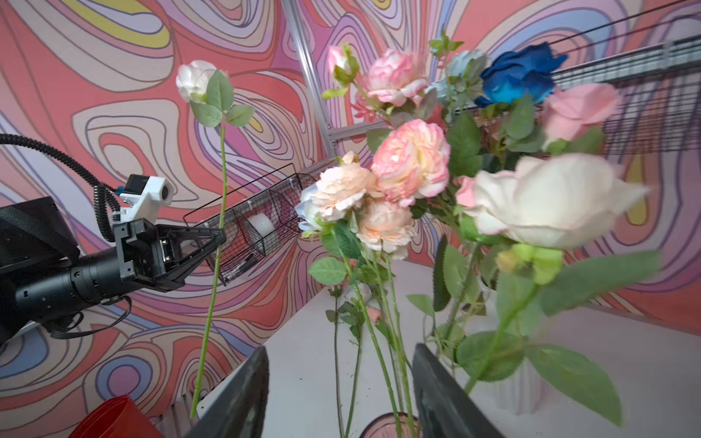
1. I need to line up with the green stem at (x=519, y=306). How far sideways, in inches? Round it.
5 inches to the right, roughly.
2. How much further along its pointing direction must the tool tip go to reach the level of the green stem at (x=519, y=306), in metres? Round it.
About 0.07 metres.
